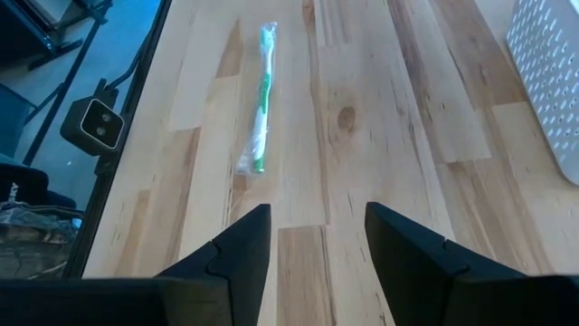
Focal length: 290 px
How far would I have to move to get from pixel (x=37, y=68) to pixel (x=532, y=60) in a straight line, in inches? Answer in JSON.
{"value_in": 108.3}
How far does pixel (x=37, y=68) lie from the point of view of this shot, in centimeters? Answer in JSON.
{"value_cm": 203.5}
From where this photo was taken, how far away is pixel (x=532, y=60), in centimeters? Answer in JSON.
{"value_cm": 23.3}
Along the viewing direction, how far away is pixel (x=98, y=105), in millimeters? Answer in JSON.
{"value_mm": 305}
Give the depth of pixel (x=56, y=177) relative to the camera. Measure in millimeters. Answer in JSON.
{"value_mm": 1473}
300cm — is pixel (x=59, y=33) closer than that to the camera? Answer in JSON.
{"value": true}
